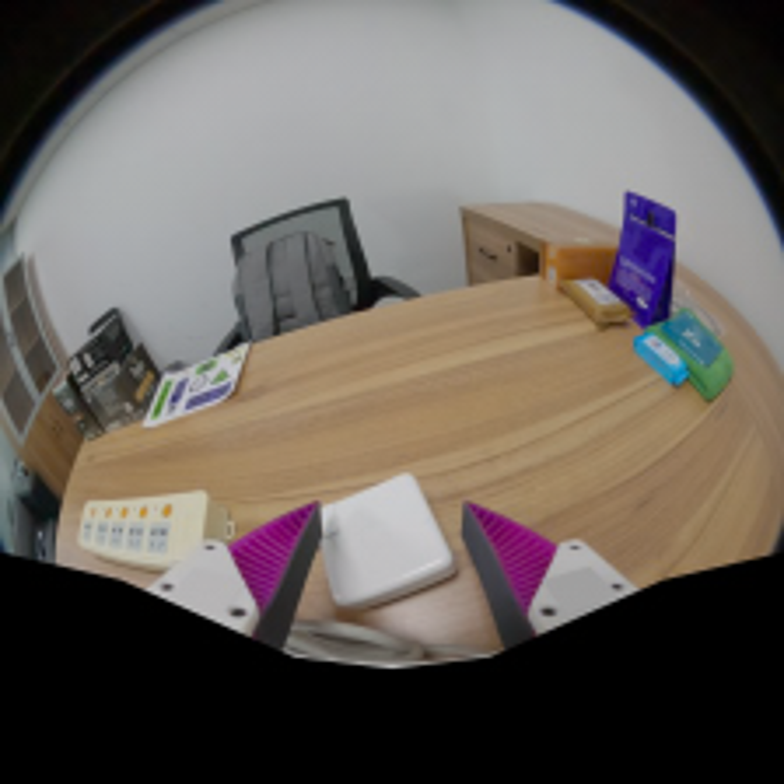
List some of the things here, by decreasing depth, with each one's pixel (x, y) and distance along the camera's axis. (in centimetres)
black office chair: [334, 222], 85.2 cm
gray backpack: [292, 281], 76.7 cm
white printed paper: [208, 383], 40.6 cm
wooden cabinet: [554, 243], 39.7 cm
orange cardboard box: [593, 260], 38.7 cm
brown snack package: [593, 299], 33.9 cm
white square box: [383, 544], 17.6 cm

